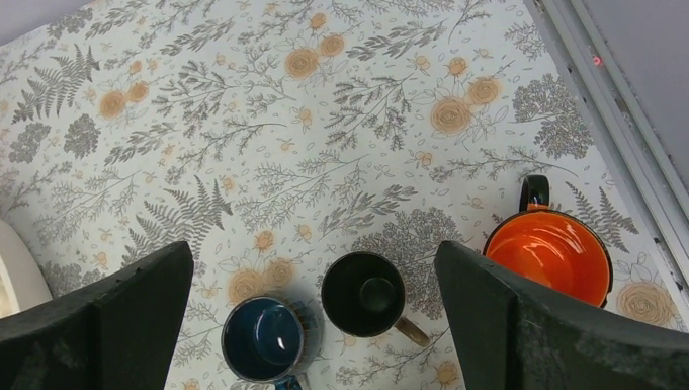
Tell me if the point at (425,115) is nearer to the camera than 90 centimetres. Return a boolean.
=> True
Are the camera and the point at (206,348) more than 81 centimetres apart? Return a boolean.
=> False
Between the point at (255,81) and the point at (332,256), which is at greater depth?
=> The point at (255,81).
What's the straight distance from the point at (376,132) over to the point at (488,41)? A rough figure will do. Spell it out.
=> Fifteen centimetres.
